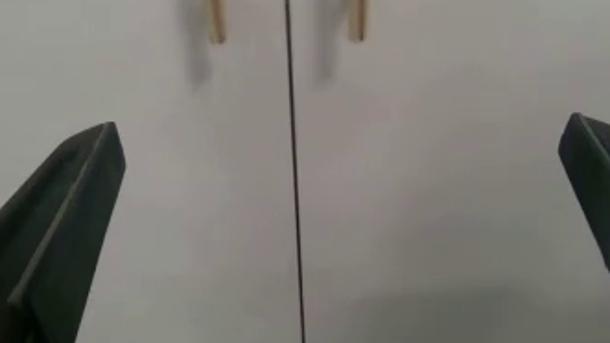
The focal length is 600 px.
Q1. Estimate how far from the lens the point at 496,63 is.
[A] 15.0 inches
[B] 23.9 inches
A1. A

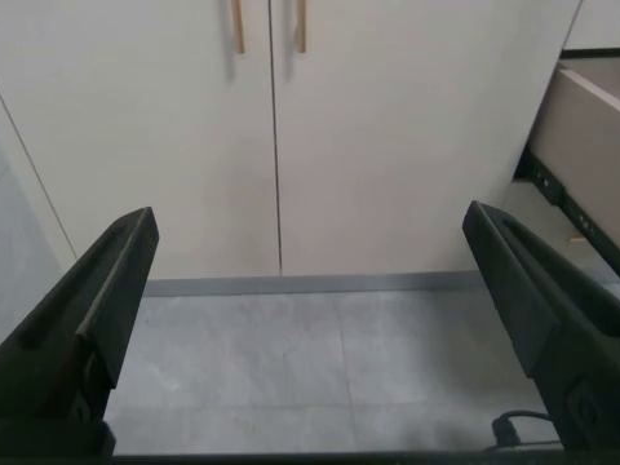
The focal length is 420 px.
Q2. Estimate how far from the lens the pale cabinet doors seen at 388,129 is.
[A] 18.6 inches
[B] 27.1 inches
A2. B

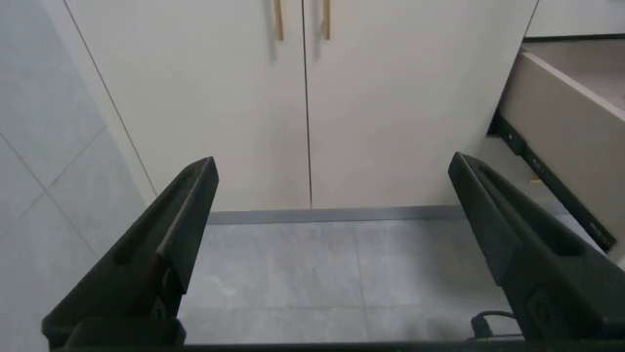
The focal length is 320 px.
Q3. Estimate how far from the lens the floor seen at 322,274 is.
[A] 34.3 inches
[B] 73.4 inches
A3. A

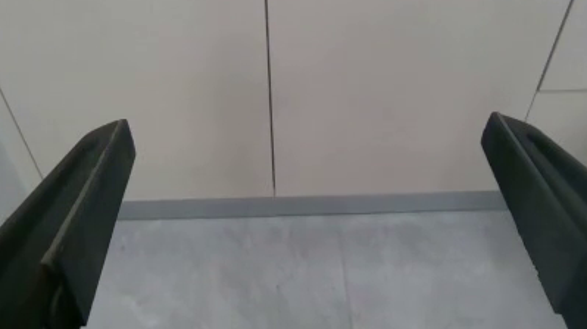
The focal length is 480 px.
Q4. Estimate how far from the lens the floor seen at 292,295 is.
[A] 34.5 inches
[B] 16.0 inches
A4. A

